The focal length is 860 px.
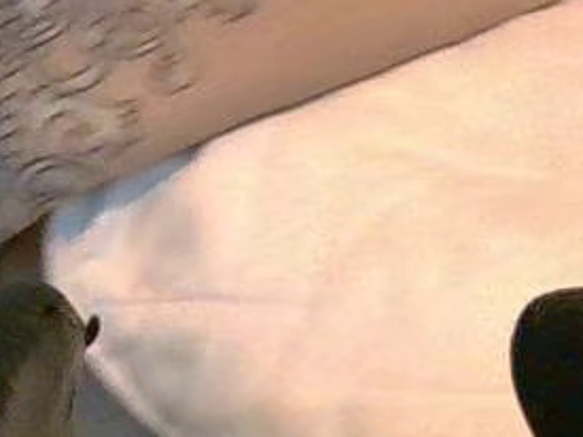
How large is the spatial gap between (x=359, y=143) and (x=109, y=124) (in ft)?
0.378

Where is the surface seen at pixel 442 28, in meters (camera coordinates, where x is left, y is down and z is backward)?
(-0.077, -0.098, -0.456)

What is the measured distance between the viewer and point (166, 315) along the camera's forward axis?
1.105 ft

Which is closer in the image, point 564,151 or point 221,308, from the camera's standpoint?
point 221,308

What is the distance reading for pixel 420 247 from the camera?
0.345 meters

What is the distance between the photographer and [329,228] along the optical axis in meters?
0.353

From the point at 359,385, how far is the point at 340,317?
0.098 ft

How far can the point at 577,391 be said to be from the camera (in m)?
0.092

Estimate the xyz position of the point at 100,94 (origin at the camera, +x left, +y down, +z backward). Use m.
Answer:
(0.076, -0.049, -0.338)

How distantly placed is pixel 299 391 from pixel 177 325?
0.193 ft

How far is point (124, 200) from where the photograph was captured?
1.177ft

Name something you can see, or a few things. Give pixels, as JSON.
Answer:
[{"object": "white pillow", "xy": [514, 293]}]

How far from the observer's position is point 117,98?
0.342m

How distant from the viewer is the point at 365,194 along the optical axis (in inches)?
14.52

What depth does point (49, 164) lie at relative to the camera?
1.097ft

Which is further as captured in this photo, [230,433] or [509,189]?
[509,189]

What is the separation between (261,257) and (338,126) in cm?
8.8
